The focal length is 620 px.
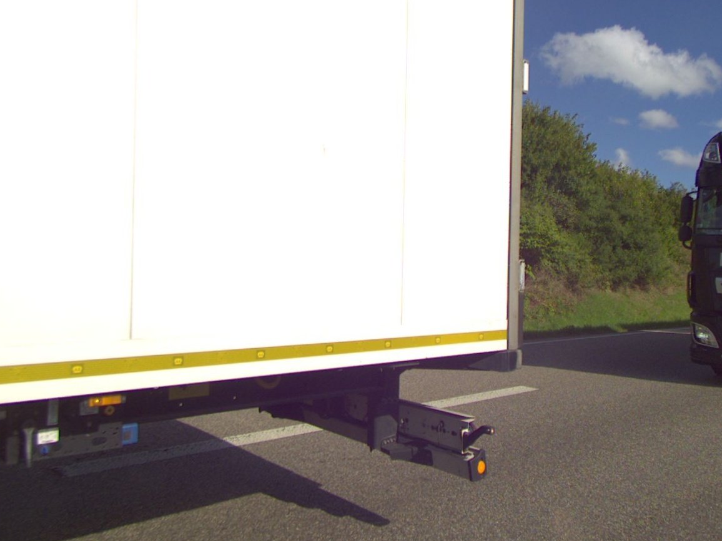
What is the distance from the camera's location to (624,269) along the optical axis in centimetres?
2928

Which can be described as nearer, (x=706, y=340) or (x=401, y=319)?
(x=401, y=319)

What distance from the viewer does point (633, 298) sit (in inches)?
1164

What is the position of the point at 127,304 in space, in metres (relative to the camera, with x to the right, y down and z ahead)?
(-0.75, 0.11, 1.99)

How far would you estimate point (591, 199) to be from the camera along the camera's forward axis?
3234 cm

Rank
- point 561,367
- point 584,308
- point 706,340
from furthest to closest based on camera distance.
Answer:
1. point 584,308
2. point 561,367
3. point 706,340

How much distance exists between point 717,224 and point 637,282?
2381 centimetres

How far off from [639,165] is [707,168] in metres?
39.1

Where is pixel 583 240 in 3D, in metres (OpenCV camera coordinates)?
(10.98, -1.43, 30.69)

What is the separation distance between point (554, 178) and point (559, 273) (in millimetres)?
8087

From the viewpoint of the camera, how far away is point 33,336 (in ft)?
5.94

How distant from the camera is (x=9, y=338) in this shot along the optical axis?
1.76 metres

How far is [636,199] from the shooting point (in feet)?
122

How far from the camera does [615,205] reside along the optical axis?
113ft

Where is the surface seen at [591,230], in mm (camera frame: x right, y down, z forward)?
(11570, -1949, 31181)

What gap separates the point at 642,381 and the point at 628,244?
24.7m

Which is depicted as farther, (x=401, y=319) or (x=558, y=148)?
(x=558, y=148)

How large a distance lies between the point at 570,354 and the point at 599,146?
78.4 feet

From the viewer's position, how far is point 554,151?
31783mm

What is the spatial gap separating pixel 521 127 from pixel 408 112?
0.80 m

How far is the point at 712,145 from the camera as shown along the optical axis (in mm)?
9385

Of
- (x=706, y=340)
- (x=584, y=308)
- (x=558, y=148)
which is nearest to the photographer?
(x=706, y=340)
